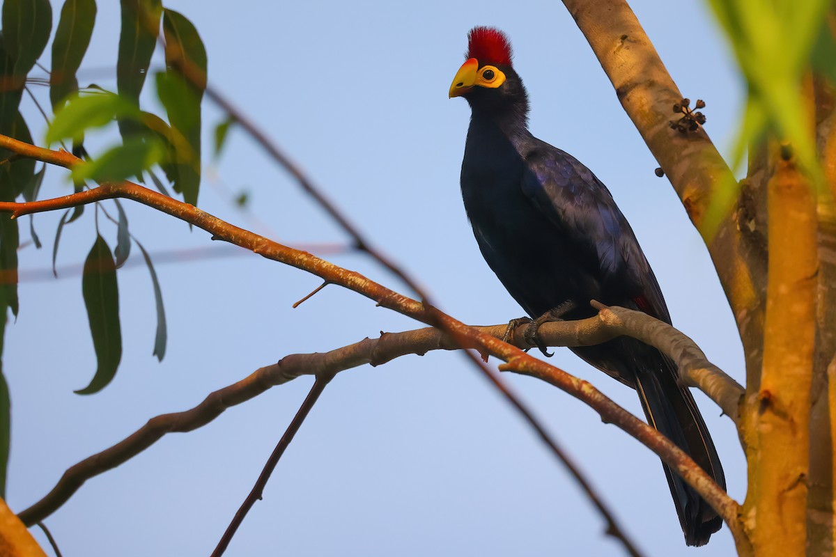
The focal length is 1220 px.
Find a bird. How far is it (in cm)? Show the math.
Location: (571, 256)
Endpoints: (471, 30), (722, 523)
Size in the image = sqrt((722 - 471)^2 + (523 - 30)^2) = 553 px
Real size: about 47.0 cm
Depth = focal length * real size / size in the image = 1220 * 47.0 / 553 = 103.7 cm
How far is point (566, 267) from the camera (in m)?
1.024
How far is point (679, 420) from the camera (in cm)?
97.9
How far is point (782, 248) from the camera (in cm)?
55.7
